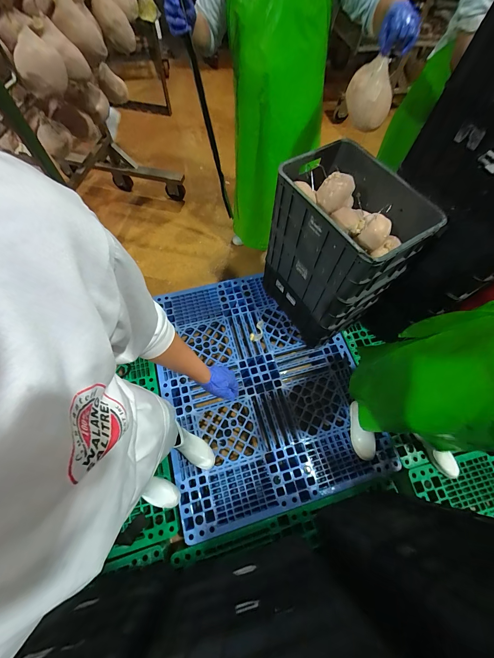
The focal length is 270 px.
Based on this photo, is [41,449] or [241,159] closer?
[41,449]

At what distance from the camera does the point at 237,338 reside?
147.8 cm

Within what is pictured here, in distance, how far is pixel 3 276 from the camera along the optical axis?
0.467 feet

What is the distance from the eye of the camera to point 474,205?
83.8 centimetres

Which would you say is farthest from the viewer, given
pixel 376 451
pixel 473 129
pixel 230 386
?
pixel 376 451

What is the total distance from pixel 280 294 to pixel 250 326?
24.0 centimetres

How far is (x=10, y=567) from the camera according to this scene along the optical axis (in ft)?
0.509

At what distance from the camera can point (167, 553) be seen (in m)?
1.114

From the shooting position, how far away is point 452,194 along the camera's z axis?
2.852 ft

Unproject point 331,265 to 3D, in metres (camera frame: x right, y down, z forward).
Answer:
(0.301, -0.224, 0.967)

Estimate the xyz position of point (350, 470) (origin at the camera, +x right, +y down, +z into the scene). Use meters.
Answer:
(0.461, 0.627, 1.210)

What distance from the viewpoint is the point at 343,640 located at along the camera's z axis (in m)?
0.515

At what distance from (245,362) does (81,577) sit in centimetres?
120.3

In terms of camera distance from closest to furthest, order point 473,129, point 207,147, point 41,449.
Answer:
point 41,449, point 473,129, point 207,147

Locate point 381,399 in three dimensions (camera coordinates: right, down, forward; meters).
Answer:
(0.494, 0.260, 1.004)

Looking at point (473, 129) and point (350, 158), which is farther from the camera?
point (350, 158)

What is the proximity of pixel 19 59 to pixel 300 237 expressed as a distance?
100.2cm

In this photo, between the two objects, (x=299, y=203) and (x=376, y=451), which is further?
(x=376, y=451)

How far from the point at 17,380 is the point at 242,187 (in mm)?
1453

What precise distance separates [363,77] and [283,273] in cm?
71.1

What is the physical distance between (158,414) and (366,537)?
730 mm

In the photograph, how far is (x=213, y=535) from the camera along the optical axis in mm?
1096

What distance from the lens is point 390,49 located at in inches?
30.06
